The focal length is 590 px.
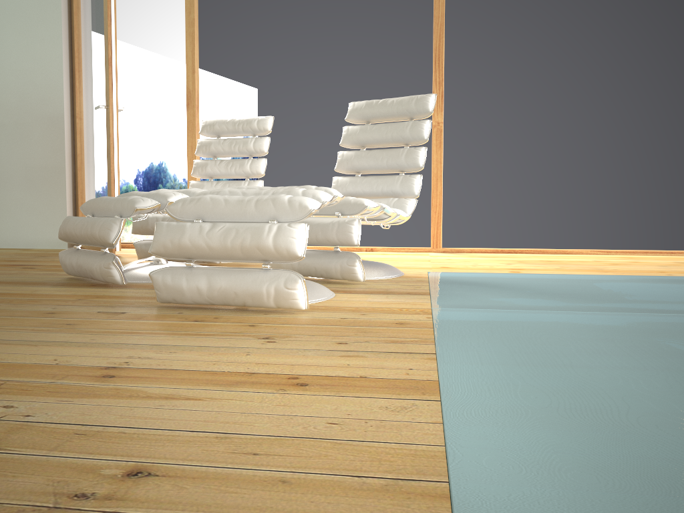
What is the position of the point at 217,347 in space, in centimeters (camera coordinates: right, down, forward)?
(-32, 28, 151)

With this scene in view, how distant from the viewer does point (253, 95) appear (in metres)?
4.52

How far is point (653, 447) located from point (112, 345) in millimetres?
1240

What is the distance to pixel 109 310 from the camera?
2.01 meters

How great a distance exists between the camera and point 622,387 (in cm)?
119

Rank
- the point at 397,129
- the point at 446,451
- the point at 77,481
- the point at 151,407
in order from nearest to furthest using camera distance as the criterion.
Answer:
the point at 77,481 → the point at 446,451 → the point at 151,407 → the point at 397,129

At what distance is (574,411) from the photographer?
1050mm

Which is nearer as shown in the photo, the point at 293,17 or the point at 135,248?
the point at 135,248

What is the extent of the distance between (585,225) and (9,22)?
15.1ft

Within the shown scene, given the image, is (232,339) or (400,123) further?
(400,123)

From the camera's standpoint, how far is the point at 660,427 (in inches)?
38.4

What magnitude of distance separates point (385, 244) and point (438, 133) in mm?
904

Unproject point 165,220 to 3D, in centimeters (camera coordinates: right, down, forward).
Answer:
(-102, -11, 344)

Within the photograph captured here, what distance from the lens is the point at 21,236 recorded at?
15.4 ft

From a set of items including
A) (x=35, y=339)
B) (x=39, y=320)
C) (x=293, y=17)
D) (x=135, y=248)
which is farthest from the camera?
(x=293, y=17)

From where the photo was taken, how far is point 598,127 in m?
4.20

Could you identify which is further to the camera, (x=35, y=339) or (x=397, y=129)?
(x=397, y=129)

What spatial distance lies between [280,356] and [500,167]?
3268mm

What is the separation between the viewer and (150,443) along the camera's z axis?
0.91 meters

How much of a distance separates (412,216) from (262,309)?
2538 millimetres

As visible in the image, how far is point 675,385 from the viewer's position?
1.20 m

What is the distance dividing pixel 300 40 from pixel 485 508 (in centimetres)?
418

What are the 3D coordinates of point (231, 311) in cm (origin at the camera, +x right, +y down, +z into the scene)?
(-37, 25, 200)
